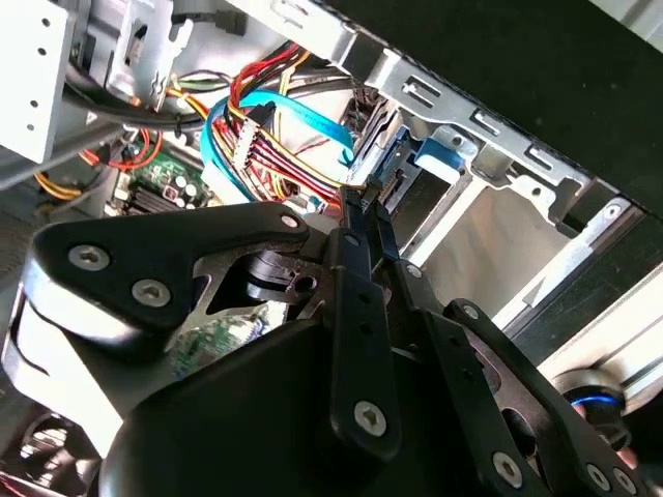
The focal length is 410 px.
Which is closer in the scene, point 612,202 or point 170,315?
point 170,315

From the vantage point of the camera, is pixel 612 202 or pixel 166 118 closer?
pixel 612 202

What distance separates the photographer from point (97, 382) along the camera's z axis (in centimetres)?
6.4

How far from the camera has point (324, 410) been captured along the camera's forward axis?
0.07 meters

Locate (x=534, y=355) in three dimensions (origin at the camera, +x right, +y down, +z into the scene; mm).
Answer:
(84, 45, 167)

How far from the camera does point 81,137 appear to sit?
0.24 meters

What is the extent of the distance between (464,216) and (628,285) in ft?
0.54

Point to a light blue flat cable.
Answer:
(300, 118)

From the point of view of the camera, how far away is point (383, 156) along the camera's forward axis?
161mm

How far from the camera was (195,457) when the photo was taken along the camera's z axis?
0.180 feet

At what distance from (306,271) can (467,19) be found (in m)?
0.08

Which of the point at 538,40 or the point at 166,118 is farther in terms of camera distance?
the point at 166,118

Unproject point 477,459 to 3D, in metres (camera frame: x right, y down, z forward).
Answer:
(0.024, 0.035, 0.066)

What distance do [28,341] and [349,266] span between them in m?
0.07

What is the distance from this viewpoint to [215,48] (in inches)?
11.06

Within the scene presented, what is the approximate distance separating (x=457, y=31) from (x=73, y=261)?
4.37 inches

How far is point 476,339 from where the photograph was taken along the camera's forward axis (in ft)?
0.37

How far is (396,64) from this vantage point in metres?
0.12
